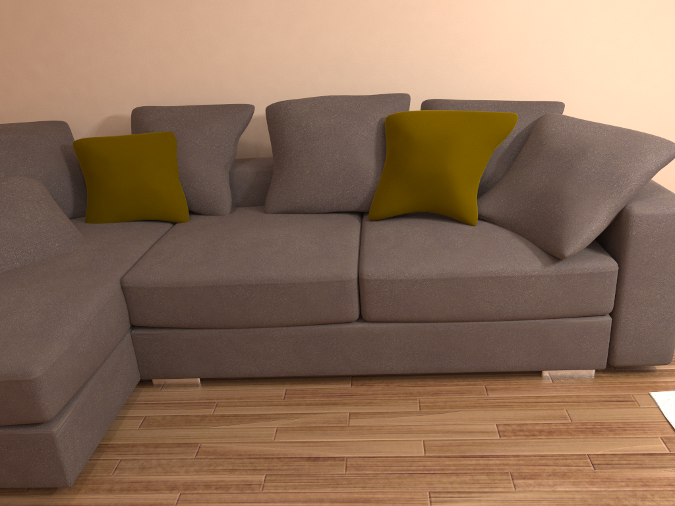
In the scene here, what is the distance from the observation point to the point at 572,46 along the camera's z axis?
332 centimetres

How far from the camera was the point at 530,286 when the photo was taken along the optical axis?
231 centimetres

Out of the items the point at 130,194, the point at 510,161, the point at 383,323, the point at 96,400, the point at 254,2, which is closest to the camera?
the point at 96,400

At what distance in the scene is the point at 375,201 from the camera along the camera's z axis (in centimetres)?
287

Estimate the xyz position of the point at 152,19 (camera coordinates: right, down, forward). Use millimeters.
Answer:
(-1076, -1360, 3403)

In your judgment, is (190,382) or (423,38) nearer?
(190,382)

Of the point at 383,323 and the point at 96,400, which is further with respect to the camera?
the point at 383,323

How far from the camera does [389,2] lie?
10.8ft

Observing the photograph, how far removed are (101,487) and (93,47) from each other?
8.42 feet

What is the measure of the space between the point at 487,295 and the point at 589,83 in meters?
1.79

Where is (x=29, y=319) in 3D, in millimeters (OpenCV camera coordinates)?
(-1109, 239, 2105)

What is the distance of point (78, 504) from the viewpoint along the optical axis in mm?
2021

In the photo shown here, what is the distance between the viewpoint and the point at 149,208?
9.97 ft

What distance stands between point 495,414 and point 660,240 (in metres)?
0.92

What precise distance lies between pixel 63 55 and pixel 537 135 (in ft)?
9.09

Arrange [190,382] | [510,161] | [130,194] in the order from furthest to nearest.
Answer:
1. [130,194]
2. [510,161]
3. [190,382]

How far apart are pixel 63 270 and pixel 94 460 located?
0.80m

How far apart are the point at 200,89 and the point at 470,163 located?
1788 millimetres

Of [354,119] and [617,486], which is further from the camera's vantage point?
[354,119]

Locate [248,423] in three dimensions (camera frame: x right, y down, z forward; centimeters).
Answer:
(-36, 69, 236)

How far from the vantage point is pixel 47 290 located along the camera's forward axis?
2.31 metres

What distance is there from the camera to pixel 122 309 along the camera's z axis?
243 centimetres

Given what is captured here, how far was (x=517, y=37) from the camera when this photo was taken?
332 centimetres
